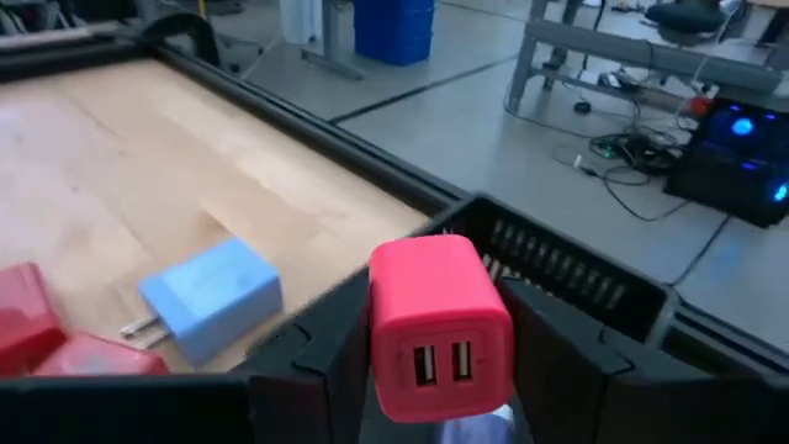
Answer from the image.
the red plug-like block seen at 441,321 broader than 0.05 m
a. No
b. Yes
a. No
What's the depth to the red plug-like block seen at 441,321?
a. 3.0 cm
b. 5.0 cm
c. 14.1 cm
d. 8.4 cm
d. 8.4 cm
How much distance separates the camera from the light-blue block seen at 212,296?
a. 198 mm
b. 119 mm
a. 198 mm
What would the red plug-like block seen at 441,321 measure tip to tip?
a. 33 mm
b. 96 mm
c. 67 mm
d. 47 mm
d. 47 mm
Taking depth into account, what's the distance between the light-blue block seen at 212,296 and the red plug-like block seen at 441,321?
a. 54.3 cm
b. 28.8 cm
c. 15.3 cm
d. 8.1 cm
c. 15.3 cm
